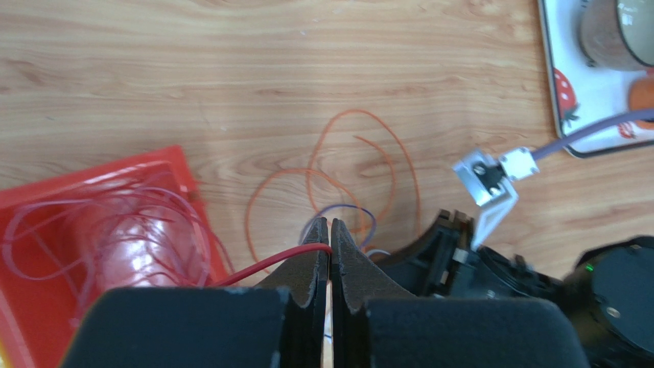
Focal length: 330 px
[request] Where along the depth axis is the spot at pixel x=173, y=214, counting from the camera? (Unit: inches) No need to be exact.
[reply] 11 in
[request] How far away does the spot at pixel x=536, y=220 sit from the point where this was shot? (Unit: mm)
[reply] 424 mm
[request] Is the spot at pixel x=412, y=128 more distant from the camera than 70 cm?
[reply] no
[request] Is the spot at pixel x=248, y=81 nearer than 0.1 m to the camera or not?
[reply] no
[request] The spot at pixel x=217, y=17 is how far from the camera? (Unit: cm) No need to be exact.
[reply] 30 cm
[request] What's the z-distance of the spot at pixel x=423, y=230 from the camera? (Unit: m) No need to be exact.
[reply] 0.36 m
